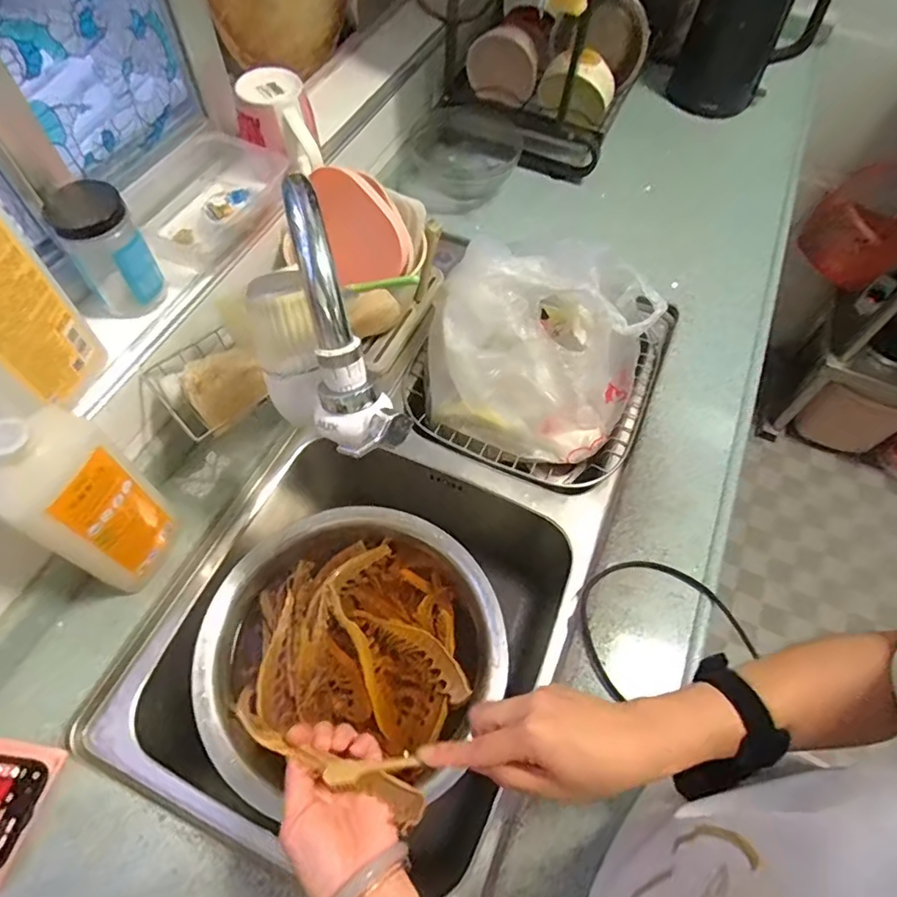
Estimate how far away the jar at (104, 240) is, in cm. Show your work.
Edges: (67, 182), (142, 314)
Real size: about 13.9 cm
Size in pixels = sqrt((142 - 67)^2 + (314 - 182)^2) = 152 px
Focal length: about 560 px
Depth = focal length * real size / size in pixels = 560 * 13.9 / 152 = 51.2 cm
